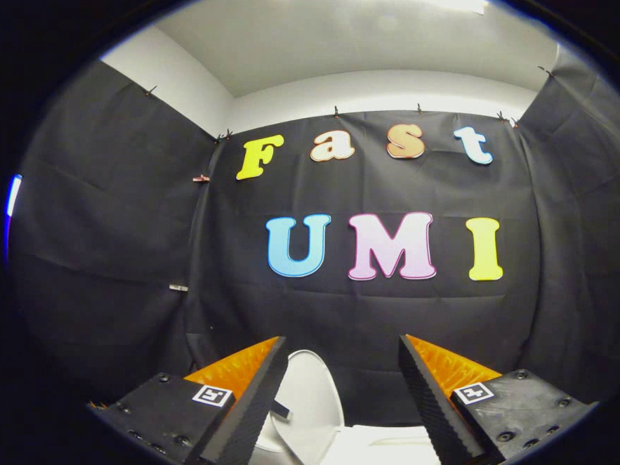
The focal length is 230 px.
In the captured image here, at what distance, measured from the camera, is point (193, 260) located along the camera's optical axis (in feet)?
3.616

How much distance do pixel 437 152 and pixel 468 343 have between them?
3.363 feet

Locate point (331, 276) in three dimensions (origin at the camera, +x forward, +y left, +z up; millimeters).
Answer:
(884, -83, -197)

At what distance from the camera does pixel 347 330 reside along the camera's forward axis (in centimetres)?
80.2

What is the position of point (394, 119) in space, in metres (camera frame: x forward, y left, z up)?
(1.119, -0.453, 0.766)

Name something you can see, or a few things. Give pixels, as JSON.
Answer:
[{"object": "white cistern", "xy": [391, 442]}]

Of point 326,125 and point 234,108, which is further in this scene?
point 234,108

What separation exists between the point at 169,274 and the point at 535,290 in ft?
5.690

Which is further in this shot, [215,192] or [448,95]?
[448,95]

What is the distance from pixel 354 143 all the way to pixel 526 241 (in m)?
1.008

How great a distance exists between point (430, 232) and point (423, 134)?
0.658m

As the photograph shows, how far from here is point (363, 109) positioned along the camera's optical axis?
4.022ft

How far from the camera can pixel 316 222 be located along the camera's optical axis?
3.223 feet

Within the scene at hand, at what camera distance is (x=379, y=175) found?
989 millimetres

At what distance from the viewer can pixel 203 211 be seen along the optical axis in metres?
1.182

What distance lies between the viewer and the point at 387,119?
112.8cm

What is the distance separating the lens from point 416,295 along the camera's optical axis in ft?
2.497
